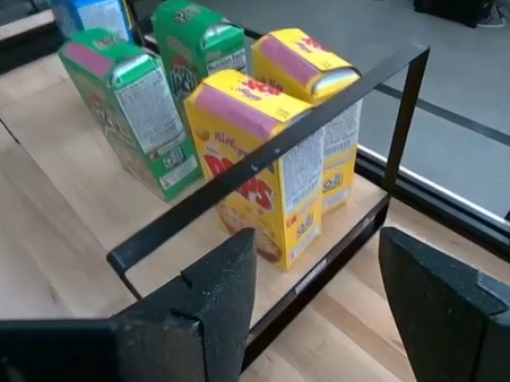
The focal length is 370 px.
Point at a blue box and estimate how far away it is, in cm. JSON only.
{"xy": [85, 3], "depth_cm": 32.3}
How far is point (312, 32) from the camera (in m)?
2.58
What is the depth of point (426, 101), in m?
1.95
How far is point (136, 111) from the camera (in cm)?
24.9
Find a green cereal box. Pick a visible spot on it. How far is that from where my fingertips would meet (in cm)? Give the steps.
Where the fingertips would meet: at (322, 241), depth ~ 10.9 cm
Green cereal box: at (115, 71), depth ~ 23.0 cm
Ahead = object depth - fingertip depth = 23.0 - 10.9 = 12.1 cm
Right of the fingertips ~ -11.8 cm
Down from the fingertips ~ -8.6 cm
Straight-line distance = sqrt(ahead**2 + right**2 + down**2) = sqrt(12.1**2 + (-11.8)**2 + (-8.6)**2) = 19.0 cm
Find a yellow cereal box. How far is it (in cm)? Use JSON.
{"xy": [241, 111], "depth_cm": 19.2}
